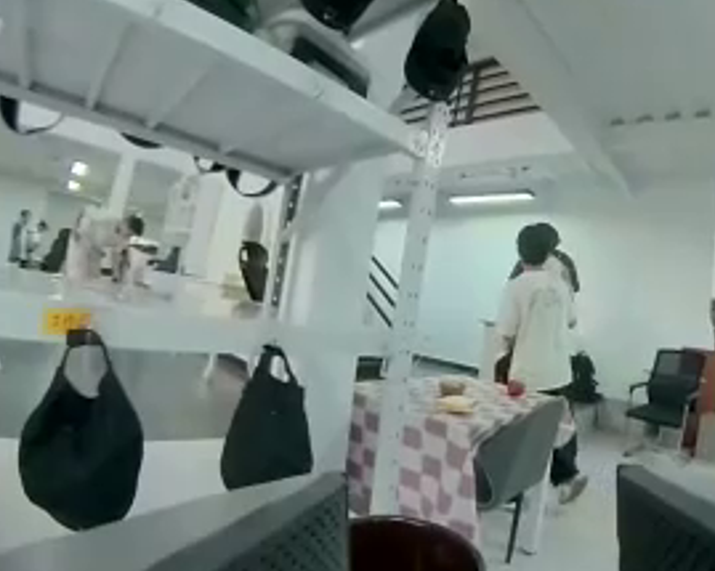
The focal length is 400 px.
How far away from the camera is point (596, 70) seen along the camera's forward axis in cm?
225.8

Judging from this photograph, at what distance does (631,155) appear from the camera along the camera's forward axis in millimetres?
3173

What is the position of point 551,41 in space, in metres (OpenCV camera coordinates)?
(1.175, -1.626, 2.146)

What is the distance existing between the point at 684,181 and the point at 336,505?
4855 mm

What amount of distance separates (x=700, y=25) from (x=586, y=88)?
1063 mm

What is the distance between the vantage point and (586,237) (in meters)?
4.00

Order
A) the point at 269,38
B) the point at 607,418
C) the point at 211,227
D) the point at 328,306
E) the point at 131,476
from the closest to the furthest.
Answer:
1. the point at 131,476
2. the point at 269,38
3. the point at 328,306
4. the point at 607,418
5. the point at 211,227

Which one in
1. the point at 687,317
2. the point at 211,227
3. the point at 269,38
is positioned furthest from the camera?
the point at 211,227

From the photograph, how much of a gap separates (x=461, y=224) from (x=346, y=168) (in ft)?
13.72

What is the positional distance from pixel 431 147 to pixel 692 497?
867mm

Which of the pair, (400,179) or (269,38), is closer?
(269,38)

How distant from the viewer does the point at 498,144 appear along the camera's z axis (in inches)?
151.93

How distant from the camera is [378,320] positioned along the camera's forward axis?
4450 mm

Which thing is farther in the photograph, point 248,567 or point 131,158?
point 131,158

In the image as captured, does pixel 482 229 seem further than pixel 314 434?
Yes

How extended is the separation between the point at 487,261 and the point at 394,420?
4.25 meters

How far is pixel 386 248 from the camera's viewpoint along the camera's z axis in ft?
16.27

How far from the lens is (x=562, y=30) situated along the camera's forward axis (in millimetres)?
2006

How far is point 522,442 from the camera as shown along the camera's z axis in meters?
1.30

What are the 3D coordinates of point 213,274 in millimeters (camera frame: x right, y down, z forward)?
(-1551, -109, 4445)

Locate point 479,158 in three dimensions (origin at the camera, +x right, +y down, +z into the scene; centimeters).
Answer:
(125.6, -137.9, 401.7)

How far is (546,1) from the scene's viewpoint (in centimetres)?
182.1

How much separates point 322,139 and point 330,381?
74.0cm
